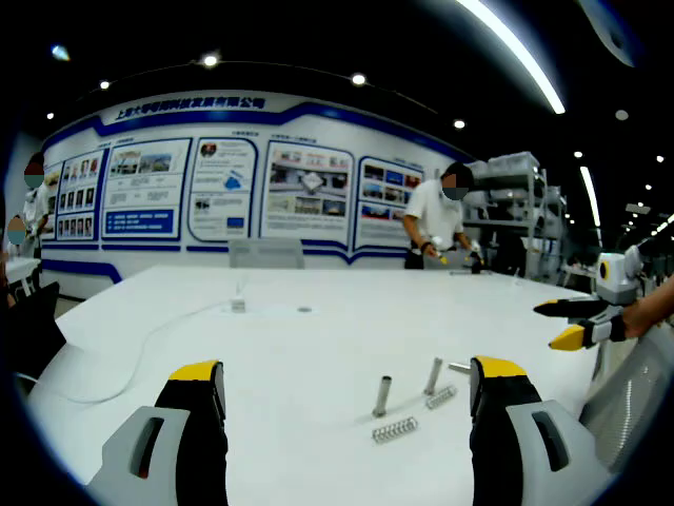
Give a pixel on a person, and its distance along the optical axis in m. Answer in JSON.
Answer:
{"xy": [434, 216], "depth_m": 1.519}

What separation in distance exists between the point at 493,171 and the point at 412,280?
81.69 inches

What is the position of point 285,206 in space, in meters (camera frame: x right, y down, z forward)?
(-0.581, -0.523, 2.160)

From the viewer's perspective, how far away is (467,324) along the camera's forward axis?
510mm

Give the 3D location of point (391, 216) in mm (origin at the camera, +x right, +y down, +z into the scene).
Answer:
(576, -499, 2624)

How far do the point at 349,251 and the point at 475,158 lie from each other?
9.473 ft

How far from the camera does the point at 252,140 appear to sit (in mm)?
1918

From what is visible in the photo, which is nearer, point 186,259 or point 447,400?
point 447,400

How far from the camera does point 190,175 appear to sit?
1.730 metres

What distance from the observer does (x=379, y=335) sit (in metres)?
0.445

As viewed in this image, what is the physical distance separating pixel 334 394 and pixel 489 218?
254.9cm

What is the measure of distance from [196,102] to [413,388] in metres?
2.846

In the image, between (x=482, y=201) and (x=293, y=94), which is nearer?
(x=293, y=94)

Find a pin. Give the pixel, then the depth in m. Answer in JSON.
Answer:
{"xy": [384, 395], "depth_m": 0.213}

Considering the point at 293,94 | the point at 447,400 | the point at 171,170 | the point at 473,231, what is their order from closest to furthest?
the point at 447,400 → the point at 171,170 → the point at 293,94 → the point at 473,231

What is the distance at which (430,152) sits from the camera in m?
2.752

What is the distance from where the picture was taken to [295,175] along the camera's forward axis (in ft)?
7.038

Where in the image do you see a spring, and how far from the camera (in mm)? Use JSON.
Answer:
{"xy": [395, 428], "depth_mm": 184}

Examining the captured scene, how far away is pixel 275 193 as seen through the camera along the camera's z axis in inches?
82.66

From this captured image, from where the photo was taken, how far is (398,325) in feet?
1.663
